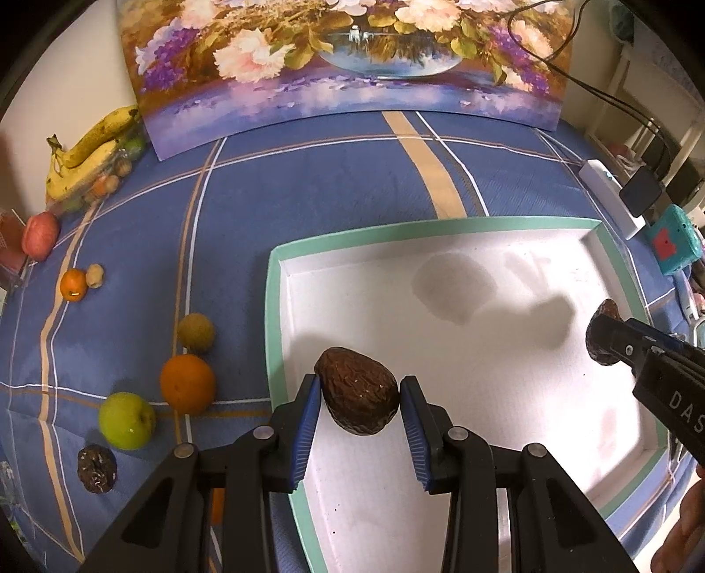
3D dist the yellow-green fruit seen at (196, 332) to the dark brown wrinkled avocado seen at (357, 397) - 0.11 m
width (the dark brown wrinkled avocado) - 0.04 m
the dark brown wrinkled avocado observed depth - 0.10 m
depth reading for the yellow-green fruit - 0.14 m
